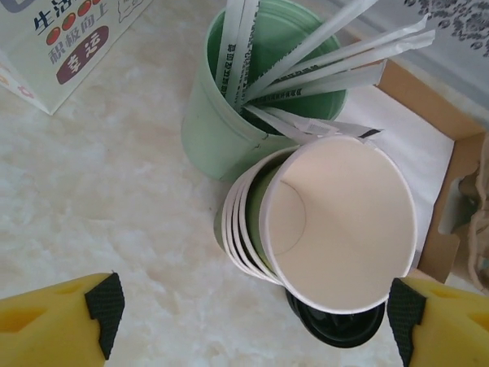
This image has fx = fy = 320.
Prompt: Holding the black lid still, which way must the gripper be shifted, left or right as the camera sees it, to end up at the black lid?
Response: Right.

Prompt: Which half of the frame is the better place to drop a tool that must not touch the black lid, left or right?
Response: Left.

